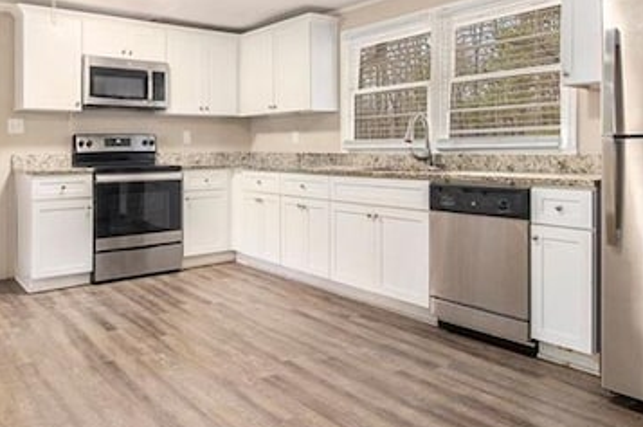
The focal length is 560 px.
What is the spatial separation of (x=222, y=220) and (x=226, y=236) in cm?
16

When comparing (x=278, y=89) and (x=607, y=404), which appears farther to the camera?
(x=278, y=89)

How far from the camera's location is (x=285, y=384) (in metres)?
2.63

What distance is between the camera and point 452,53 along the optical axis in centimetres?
402

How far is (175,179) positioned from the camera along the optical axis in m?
4.77

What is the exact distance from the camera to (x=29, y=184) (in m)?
4.11

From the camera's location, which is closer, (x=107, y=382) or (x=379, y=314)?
(x=107, y=382)

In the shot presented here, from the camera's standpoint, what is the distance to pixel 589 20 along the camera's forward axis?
115 inches

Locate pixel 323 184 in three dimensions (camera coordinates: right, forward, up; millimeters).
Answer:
(4, 4243, 225)

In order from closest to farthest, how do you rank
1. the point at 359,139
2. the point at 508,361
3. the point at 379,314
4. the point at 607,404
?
1. the point at 607,404
2. the point at 508,361
3. the point at 379,314
4. the point at 359,139

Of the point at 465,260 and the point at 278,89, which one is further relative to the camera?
the point at 278,89

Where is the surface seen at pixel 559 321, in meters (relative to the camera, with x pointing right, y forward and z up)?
(1.17, 2.93, -0.53)

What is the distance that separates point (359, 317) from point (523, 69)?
6.25 feet

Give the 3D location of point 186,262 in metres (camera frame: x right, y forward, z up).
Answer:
(-1.23, 5.03, -0.43)

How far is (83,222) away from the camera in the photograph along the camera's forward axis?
4.32m

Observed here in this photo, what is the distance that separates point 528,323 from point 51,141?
397 cm

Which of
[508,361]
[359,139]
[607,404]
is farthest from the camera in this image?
[359,139]

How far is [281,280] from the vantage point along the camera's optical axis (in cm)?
468

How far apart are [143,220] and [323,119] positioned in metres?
1.80

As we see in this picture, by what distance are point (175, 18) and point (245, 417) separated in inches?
155

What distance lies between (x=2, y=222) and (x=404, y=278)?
328 cm

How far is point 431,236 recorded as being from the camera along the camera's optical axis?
3475 millimetres

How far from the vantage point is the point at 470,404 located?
2.49 m
